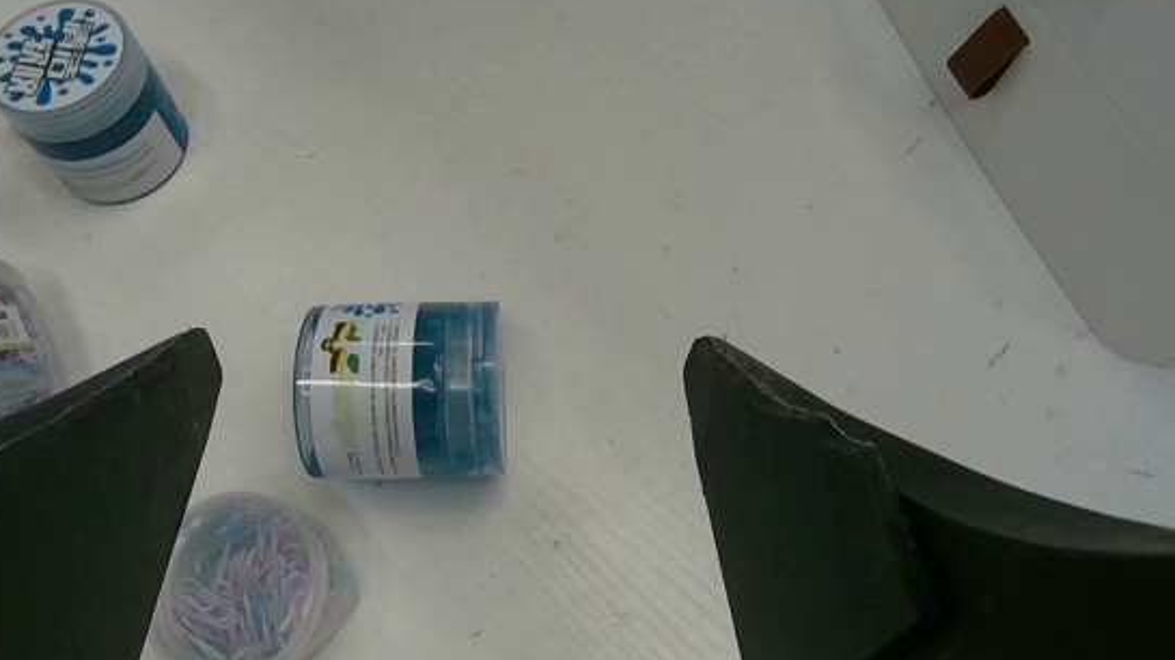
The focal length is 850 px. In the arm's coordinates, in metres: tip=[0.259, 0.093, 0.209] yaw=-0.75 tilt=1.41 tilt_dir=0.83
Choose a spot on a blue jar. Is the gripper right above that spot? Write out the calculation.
Blue jar: pixel (399, 389)
Going straight down, the gripper lands at: (486, 561)
Gap right in the picture ≈ -0.027 m
Gap up in the picture ≈ 0.044 m
Picture right, in the arm's axes = (cos(yaw), sin(yaw)) = (cos(-0.75), sin(-0.75)) = (0.732, -0.682)
Picture up, in the arm's axes = (-sin(yaw), cos(yaw)) = (0.682, 0.732)
Move = gap right * picture right + gap up * picture up = -0.027 * (0.732, -0.682) + 0.044 * (0.682, 0.732) = (0.010, 0.051) m
Goal = tip + move = (0.259, 0.093) + (0.010, 0.051) = (0.269, 0.144) m
Length of the move = sqrt(0.010^2 + 0.051^2) = 0.052 m
Lined up (within 0.02 m)? 0.052 >= 0.02, so no
